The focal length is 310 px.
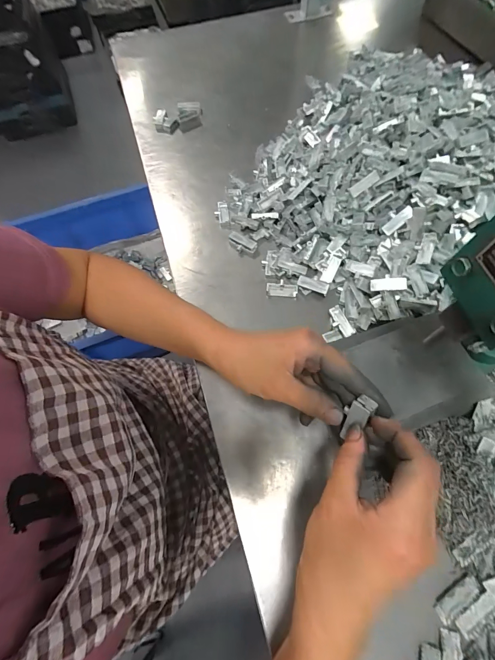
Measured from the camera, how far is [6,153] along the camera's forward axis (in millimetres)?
1583

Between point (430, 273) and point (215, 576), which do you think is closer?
point (430, 273)

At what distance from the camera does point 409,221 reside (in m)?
0.347

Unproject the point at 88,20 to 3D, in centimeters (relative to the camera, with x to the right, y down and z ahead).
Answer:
(-87.4, -170.2, 165.6)

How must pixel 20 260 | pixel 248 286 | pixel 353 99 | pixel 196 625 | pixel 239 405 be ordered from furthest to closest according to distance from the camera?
pixel 196 625 → pixel 353 99 → pixel 248 286 → pixel 239 405 → pixel 20 260

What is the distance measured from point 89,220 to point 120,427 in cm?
66.1

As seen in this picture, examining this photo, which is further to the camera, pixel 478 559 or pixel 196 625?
pixel 196 625

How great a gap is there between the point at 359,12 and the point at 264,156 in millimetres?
512

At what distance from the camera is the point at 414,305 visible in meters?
0.339

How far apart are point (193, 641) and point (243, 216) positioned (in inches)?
39.97

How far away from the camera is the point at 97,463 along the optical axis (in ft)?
0.751

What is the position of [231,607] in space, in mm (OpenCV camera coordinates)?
(-43, 740, 869)

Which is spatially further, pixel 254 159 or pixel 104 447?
pixel 254 159

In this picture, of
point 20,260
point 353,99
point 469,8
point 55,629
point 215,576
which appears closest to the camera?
point 55,629

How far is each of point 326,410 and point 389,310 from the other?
0.542 feet

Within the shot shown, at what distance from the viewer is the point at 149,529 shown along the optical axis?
260mm

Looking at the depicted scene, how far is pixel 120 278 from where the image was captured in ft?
0.983

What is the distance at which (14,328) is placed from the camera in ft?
0.743

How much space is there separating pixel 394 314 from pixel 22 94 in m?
1.862

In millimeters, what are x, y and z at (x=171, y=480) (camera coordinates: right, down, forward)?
(-92, 181, 388)

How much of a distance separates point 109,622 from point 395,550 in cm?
18.0

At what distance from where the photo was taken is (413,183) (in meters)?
0.349

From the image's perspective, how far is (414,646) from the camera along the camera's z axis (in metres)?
0.253
